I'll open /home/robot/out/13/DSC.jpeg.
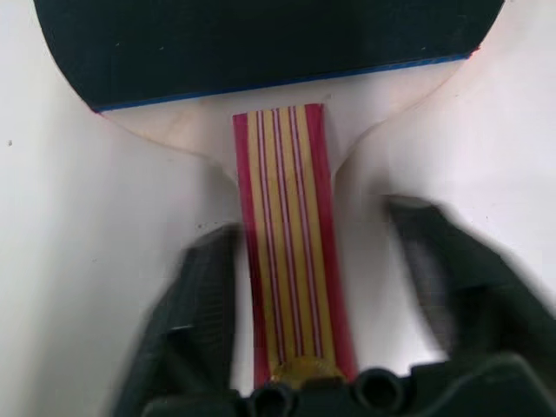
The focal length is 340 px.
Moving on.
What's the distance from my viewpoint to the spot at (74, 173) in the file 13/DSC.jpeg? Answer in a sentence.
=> It's about 4.7 in away.
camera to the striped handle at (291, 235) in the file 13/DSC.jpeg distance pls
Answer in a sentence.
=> Its depth is about 3.6 in.
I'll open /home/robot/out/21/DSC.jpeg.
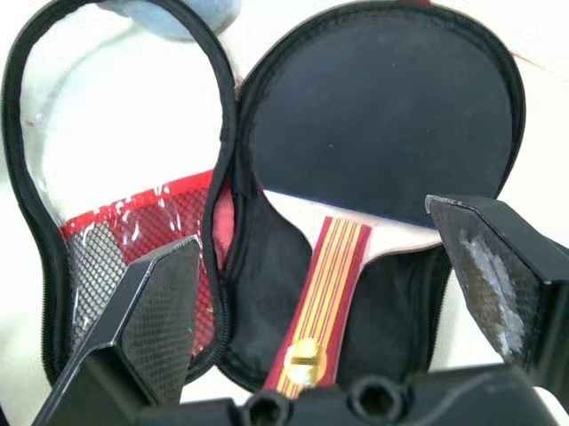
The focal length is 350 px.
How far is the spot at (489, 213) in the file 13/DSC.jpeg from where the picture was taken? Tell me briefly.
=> Estimated at 4.3 in.
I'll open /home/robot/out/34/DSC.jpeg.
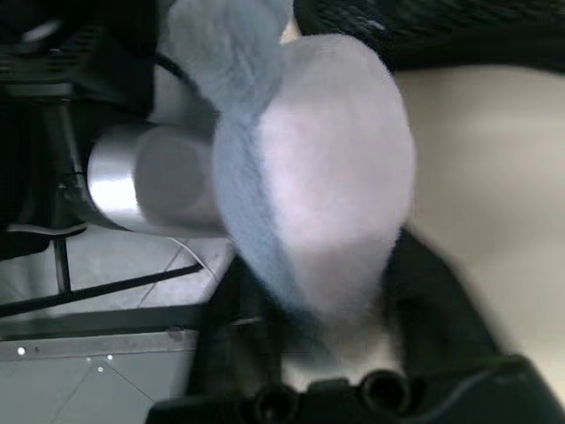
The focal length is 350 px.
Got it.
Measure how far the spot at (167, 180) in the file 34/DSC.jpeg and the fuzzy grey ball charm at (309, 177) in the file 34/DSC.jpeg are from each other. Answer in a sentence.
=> It comes to 8.8 in.
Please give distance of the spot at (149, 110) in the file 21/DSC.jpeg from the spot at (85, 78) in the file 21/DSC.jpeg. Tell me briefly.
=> Estimated: 2.5 in.
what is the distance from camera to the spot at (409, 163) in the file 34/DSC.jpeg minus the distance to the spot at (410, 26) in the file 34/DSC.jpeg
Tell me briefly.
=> Roughly -2.8 in.
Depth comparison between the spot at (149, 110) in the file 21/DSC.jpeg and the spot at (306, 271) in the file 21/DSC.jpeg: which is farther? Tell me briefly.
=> The spot at (149, 110) in the file 21/DSC.jpeg.
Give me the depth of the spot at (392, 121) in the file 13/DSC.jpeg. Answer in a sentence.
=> I'd estimate 4.4 in.
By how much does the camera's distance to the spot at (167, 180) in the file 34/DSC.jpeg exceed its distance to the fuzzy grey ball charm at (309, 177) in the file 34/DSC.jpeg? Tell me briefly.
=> Looks like 8.1 in.
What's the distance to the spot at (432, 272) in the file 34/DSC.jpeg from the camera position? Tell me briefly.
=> Depth: 2.5 in.
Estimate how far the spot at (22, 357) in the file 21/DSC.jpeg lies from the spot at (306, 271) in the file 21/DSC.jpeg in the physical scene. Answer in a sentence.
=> I get 6.8 in.
